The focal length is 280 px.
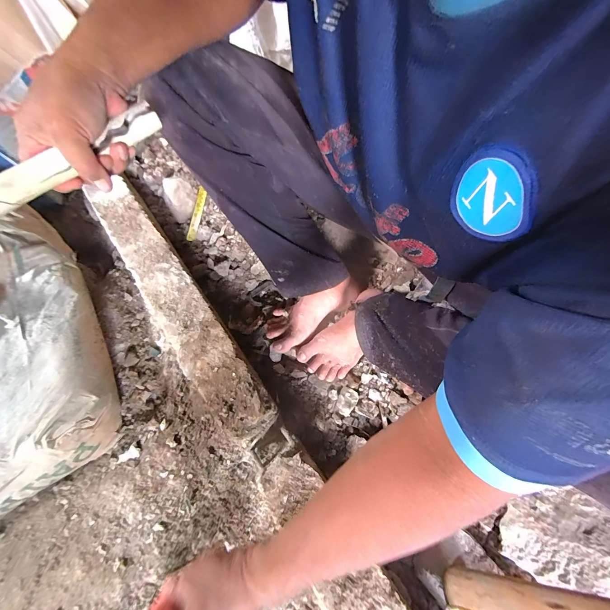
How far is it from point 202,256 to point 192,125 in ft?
0.97

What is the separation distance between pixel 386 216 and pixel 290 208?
0.702ft

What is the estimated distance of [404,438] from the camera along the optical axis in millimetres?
240

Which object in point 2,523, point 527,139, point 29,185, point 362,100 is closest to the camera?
point 527,139

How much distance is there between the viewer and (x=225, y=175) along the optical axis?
0.40 metres

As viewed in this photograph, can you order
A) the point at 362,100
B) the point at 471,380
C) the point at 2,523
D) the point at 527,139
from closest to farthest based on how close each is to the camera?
the point at 527,139 → the point at 471,380 → the point at 362,100 → the point at 2,523

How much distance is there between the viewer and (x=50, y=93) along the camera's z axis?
0.24 metres

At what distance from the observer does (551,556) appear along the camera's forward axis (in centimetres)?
40.3

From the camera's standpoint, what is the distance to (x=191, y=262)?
609 millimetres

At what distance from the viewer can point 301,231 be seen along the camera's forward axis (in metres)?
0.47

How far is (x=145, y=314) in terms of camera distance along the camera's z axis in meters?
0.54

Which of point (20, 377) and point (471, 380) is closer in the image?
point (471, 380)

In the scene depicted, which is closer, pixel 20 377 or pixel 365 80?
pixel 365 80

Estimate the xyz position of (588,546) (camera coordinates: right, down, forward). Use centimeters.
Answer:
(39.8, 33.8, 38.9)

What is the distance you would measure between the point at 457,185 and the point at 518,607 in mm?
457

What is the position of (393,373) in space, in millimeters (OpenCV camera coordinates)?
(143, 110, 449)

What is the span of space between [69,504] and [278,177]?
601mm

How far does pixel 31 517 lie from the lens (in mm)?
430

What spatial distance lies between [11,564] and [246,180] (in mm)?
668

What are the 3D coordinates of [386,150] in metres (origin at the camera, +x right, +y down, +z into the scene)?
(0.068, -0.129, 0.231)

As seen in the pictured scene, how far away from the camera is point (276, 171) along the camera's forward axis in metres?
0.41

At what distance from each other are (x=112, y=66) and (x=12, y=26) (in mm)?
458

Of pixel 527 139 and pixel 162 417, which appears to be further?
pixel 162 417
